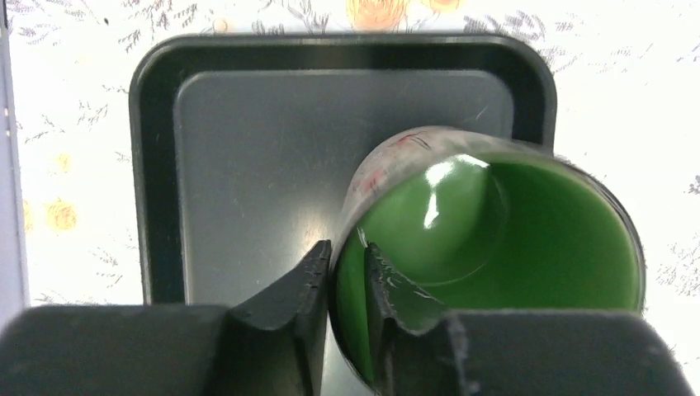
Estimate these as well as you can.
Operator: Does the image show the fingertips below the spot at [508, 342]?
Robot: No.
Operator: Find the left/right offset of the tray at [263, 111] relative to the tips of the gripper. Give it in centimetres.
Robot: My estimate is 5.3 cm left.
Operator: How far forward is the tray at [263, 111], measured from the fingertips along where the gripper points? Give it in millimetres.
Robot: 105 mm in the pointing direction.
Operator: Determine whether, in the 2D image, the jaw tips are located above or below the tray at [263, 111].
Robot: In the 2D image, the jaw tips are below the tray at [263, 111].
